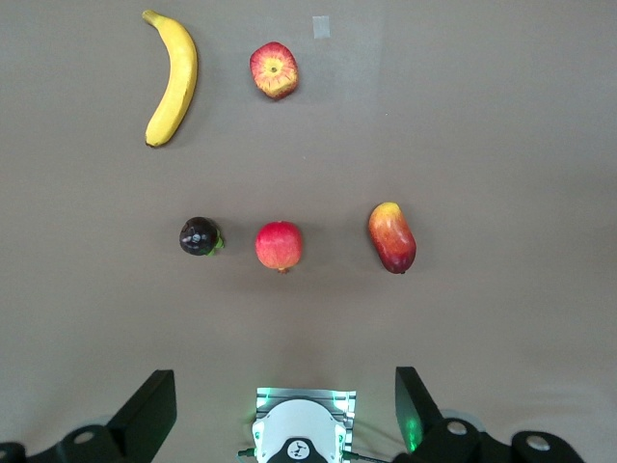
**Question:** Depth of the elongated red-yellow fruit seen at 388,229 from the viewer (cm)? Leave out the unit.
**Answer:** 59.7

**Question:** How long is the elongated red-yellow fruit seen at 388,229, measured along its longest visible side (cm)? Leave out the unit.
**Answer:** 11.5

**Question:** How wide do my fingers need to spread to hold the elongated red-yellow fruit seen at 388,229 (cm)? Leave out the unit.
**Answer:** 6.1

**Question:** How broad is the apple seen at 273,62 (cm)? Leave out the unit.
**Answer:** 6.2

